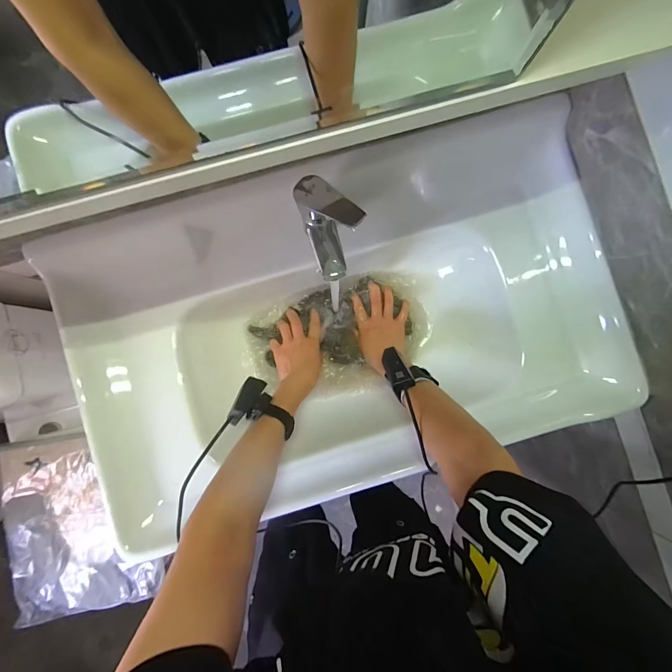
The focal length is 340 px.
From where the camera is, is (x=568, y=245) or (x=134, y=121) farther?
(x=568, y=245)

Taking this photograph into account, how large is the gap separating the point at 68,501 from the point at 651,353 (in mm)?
1275

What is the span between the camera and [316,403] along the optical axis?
0.632 metres

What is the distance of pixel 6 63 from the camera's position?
146.4 cm

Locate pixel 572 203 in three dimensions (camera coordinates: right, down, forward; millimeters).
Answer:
(376, -210, 536)

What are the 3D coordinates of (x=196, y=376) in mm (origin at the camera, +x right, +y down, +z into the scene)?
(-233, 68, 565)

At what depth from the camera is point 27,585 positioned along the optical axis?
85.0 cm

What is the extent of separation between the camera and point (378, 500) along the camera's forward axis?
2.304ft

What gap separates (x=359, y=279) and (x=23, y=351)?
615mm

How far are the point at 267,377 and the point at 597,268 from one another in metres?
0.582

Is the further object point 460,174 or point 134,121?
point 460,174

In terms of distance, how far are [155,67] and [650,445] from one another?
1.098 m

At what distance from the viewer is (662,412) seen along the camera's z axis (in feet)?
1.691

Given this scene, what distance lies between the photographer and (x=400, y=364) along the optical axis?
0.497 metres

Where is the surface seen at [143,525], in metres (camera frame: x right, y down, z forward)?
(-0.281, 0.277, 0.493)

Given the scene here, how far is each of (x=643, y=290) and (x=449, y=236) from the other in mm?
292

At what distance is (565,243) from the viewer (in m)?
0.550

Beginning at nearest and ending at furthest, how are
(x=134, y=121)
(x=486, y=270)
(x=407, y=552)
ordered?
(x=407, y=552) < (x=134, y=121) < (x=486, y=270)

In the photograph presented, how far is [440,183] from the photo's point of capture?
0.562 metres

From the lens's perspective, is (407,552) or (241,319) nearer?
(407,552)

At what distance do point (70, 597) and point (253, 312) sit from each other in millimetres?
907

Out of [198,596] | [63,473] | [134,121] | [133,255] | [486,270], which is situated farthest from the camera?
[63,473]

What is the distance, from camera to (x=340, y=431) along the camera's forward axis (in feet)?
1.994
